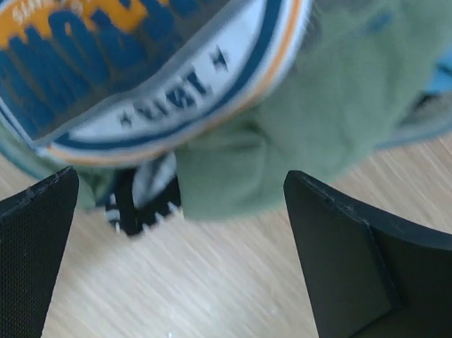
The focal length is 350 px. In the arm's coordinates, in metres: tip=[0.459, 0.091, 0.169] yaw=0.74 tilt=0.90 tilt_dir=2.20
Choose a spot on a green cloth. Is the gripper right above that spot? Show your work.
Green cloth: pixel (384, 13)
Going straight down, the gripper lands at: (170, 167)
Offset right in the picture ≈ 0.090 m
Offset up in the picture ≈ 0.073 m
Picture right, in the arm's axes = (cos(yaw), sin(yaw)) = (cos(0.74), sin(0.74)) = (0.738, 0.674)
Picture up, in the arm's axes = (-sin(yaw), cos(yaw)) = (-0.674, 0.738)
Move = offset right · picture right + offset up · picture up = 0.090 · (0.738, 0.674) + 0.073 · (-0.674, 0.738) = (0.017, 0.115) m
Target = tip + move = (0.459, 0.091) + (0.017, 0.115) = (0.476, 0.206) m
Distance to move = √(0.017² + 0.115²) = 0.116 m
Lined up (within 0.02 m)? 0.116 ≥ 0.02, so no
